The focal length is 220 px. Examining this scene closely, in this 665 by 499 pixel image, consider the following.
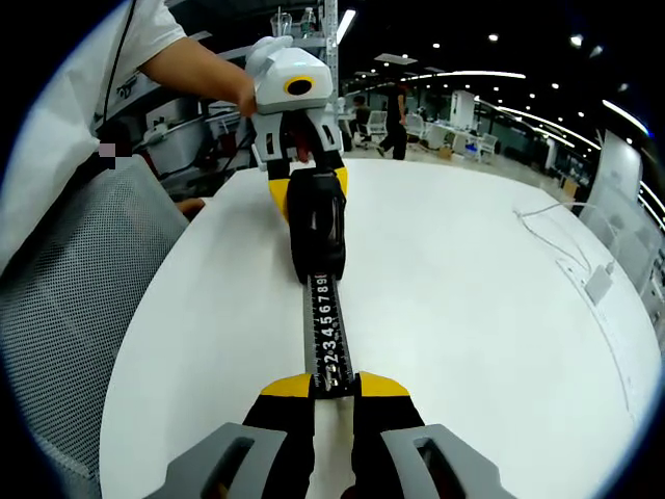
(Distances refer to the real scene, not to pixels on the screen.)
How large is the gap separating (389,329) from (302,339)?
0.207 ft

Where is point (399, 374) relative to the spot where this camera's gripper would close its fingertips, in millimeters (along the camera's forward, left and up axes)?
(2, -38, -10)

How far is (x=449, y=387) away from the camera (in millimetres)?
118

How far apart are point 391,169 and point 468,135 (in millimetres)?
4246

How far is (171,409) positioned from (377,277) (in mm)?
200

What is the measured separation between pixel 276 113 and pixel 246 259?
162 millimetres

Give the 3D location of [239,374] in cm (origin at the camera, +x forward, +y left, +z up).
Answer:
(12.4, 6.4, -7.3)

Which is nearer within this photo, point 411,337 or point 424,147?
point 411,337

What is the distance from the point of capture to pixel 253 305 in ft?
0.551

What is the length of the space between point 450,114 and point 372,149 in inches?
108.46

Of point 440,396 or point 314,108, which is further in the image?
point 314,108

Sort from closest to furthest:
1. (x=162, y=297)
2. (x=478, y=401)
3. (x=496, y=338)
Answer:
(x=478, y=401), (x=496, y=338), (x=162, y=297)

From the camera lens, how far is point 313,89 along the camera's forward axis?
0.522 feet

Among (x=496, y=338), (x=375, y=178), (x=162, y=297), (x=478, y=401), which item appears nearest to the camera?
(x=478, y=401)

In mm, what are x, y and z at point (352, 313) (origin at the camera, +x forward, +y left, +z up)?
(165, -13, -37)

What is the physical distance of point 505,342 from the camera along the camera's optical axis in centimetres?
13.7

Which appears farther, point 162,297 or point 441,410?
point 162,297

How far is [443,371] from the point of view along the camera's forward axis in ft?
0.415

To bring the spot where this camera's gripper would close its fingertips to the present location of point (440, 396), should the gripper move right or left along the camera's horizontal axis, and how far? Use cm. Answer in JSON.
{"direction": "right", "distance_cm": 6.5}

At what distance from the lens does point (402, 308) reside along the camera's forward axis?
16.8 cm

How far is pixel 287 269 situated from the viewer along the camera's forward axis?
19.9cm

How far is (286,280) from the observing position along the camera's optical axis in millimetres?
189

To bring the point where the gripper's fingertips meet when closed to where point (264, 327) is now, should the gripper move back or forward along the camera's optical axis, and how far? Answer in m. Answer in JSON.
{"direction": "forward", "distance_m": 0.028}

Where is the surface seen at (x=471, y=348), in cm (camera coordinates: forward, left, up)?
(13.7, -10.5, -6.4)

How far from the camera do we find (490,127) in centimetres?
343.6

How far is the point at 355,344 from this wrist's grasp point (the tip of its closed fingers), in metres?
0.023

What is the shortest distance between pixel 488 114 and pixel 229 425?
602.5 centimetres
